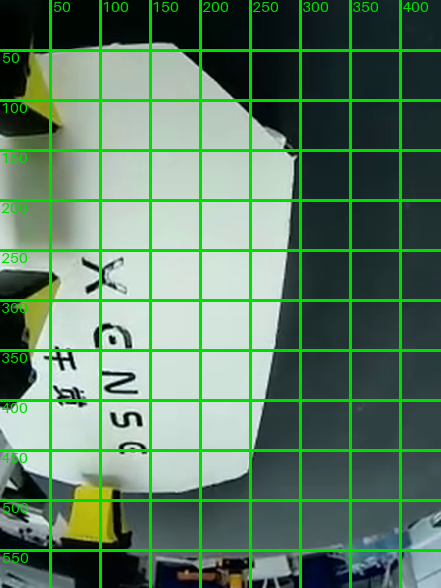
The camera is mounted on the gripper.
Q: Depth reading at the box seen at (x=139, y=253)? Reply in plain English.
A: Measured from the camera, the box seen at (x=139, y=253) is 12.0 centimeters away.
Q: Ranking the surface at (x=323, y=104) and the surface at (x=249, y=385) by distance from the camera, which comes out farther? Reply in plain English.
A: When the surface at (x=323, y=104) and the surface at (x=249, y=385) are compared by camera distance, the farther is the surface at (x=249, y=385).
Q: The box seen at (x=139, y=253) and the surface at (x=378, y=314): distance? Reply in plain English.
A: The direct distance between the box seen at (x=139, y=253) and the surface at (x=378, y=314) works out to 14.5 centimeters.
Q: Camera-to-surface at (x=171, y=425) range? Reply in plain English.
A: Along the camera's viewing axis, the surface at (x=171, y=425) is 16.7 centimeters out.
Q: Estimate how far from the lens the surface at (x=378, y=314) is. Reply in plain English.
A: The surface at (x=378, y=314) appears at a camera distance of 19.5 centimeters.
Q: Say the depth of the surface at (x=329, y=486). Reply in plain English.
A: The distance from the camera to the surface at (x=329, y=486) is 32.0 centimeters.
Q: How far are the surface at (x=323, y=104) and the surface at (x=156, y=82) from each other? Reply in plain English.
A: The distance separating the surface at (x=323, y=104) and the surface at (x=156, y=82) is roughly 7.8 centimeters.
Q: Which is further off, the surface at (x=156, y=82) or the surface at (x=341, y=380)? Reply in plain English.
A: Between the surface at (x=156, y=82) and the surface at (x=341, y=380), the more distant from the lens is the surface at (x=341, y=380).
